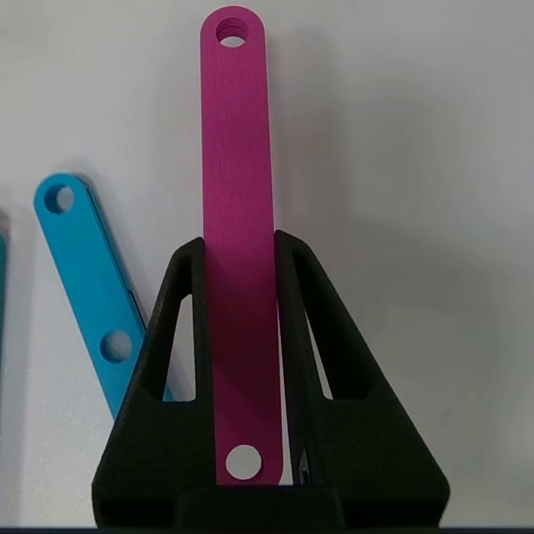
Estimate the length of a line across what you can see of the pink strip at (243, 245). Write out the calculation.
Real span ≈ 1.8 cm
Edges: (204, 247), (274, 244)
Span in the image = √((274 - 204)² + (247 - 244)²) = 70 px
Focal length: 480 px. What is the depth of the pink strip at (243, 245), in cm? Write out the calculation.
Distance = focal length × real span / span in the image = 480 × 1.8 / 70 = 12.3 cm
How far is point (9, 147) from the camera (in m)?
0.168
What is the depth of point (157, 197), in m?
0.157
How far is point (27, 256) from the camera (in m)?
0.162
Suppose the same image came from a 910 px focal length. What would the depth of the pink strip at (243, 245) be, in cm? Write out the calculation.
Distance = focal length × real span / span in the image = 910 × 1.8 / 70 = 23.4 cm
